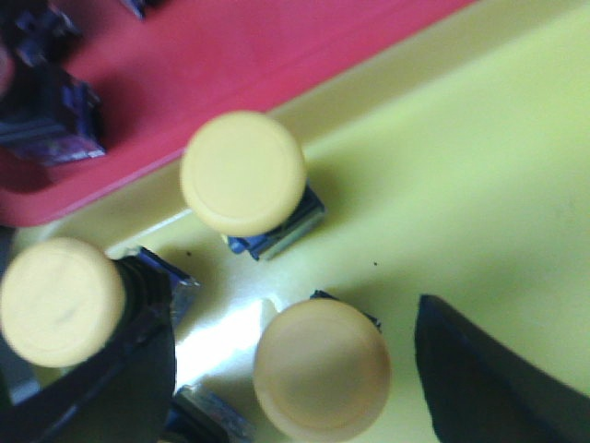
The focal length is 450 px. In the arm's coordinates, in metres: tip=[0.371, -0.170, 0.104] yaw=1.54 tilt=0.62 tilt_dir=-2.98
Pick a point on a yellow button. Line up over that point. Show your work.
Yellow button: at (242, 168)
Spot straight below the gripper: (309, 334)
Offset right in the image ≈ -0.019 m
Offset up in the image ≈ 0.049 m
Image right, in the arm's axes = (cos(yaw), sin(yaw)) = (cos(1.54), sin(1.54)) = (0.031, 1.000)
Image up, in the arm's axes = (-sin(yaw), cos(yaw)) = (-1.000, 0.031)
Move = offset right × image right + offset up × image up = -0.019 × (0.031, 1.000) + 0.049 × (-1.000, 0.031) = (-0.050, -0.017) m
New position = tip + move = (0.371, -0.170) + (-0.050, -0.017) = (0.321, -0.187) m
Distance to move = √((-0.050)² + (-0.017)²) = 0.053 m
Lined up already (within 0.02 m)? 0.053 ≥ 0.02, so no
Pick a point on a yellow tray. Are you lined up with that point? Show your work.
Yellow tray: at (447, 151)
Spot straight below the gripper: (309, 334)
Offset right in the image ≈ 0.058 m
Offset up in the image ≈ 0.079 m
Image right, in the arm's axes = (cos(yaw), sin(yaw)) = (cos(1.54), sin(1.54)) = (0.031, 1.000)
Image up, in the arm's axes = (-sin(yaw), cos(yaw)) = (-1.000, 0.031)
Move = offset right × image right + offset up × image up = 0.058 × (0.031, 1.000) + 0.079 × (-1.000, 0.031) = (-0.077, 0.060) m
New position = tip + move = (0.371, -0.170) + (-0.077, 0.060) = (0.294, -0.110) m
Distance to move = √((-0.077)² + 0.060²) = 0.098 m
Lined up (within 0.02 m)? 0.098 ≥ 0.02, so no
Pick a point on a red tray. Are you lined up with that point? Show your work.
Red tray: at (201, 59)
Spot straight below the gripper: (309, 334)
Offset right in the image ≈ -0.058 m
Offset up in the image ≈ 0.134 m
Image right, in the arm's axes = (cos(yaw), sin(yaw)) = (cos(1.54), sin(1.54)) = (0.031, 1.000)
Image up, in the arm's axes = (-sin(yaw), cos(yaw)) = (-1.000, 0.031)
Move = offset right × image right + offset up × image up = -0.058 × (0.031, 1.000) + 0.134 × (-1.000, 0.031) = (-0.136, -0.054) m
New position = tip + move = (0.371, -0.170) + (-0.136, -0.054) = (0.235, -0.224) m
Distance to move = √((-0.136)² + (-0.054)²) = 0.146 m
Lined up (within 0.02 m)? 0.146 ≥ 0.02, so no
